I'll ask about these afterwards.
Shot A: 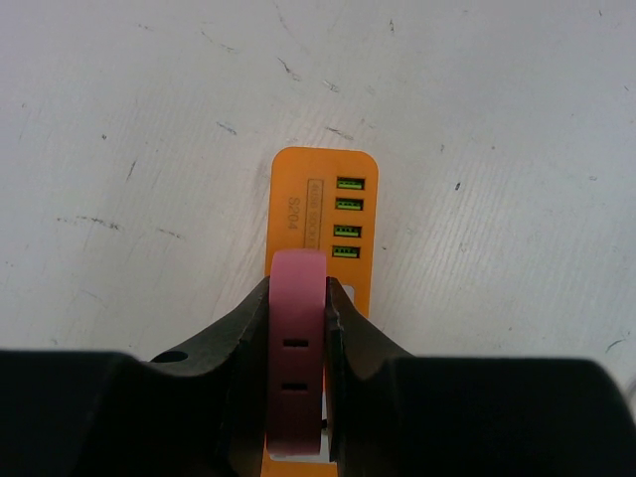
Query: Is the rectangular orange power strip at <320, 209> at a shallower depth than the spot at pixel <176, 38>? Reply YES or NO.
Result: YES
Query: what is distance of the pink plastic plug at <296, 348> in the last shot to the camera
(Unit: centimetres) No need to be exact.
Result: 12cm
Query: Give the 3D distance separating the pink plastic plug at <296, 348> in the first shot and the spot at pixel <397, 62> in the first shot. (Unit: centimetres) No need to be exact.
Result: 16cm
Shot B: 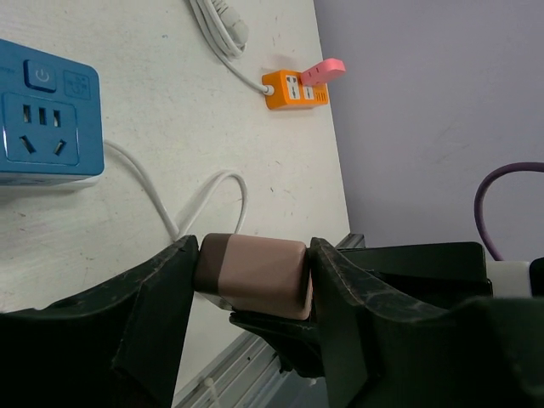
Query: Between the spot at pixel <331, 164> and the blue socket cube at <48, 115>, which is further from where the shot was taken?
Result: the spot at pixel <331, 164>
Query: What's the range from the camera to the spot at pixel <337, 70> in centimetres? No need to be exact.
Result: 48cm
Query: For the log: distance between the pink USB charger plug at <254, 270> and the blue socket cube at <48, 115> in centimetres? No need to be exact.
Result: 12cm
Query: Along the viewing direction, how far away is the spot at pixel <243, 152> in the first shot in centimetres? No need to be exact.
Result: 21cm
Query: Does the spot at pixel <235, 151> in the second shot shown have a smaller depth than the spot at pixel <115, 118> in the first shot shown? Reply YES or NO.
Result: NO
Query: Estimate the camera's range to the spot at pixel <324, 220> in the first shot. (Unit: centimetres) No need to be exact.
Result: 18cm
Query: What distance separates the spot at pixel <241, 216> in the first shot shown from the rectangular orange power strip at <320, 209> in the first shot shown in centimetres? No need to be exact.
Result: 5cm
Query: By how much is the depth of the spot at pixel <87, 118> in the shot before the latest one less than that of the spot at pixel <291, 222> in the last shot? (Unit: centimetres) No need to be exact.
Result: 31cm
